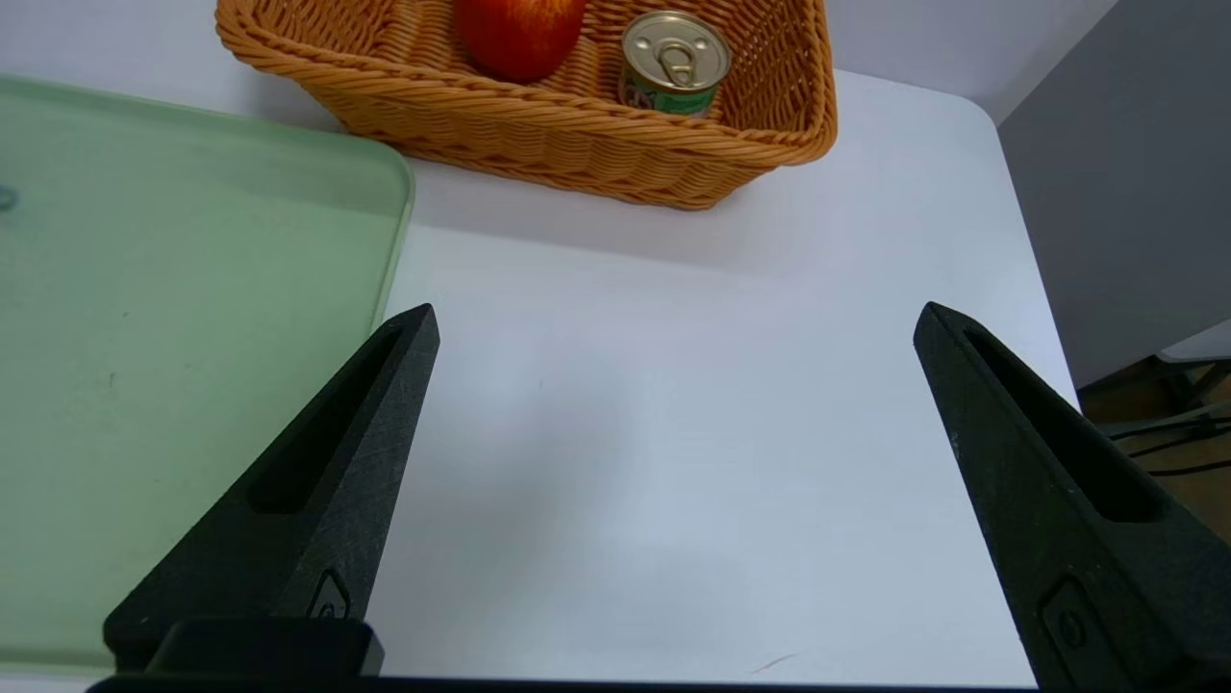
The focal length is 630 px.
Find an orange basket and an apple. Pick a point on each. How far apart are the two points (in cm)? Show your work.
Orange basket: at (613, 138), depth ≈ 29.7 cm
Apple: at (519, 35), depth ≈ 34.7 cm
Gap across the image ≈ 9.2 cm
Depth gap = 34.7 - 29.7 = 5.0 cm
Total distance = sqrt(gap across the image^2 + depth gap^2) = sqrt(9.2^2 + 5.0^2) = 10.5 cm
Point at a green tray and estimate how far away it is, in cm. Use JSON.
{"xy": [203, 227], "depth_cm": 31.7}
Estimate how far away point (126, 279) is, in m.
0.30
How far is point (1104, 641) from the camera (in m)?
0.07
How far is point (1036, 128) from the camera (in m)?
0.67
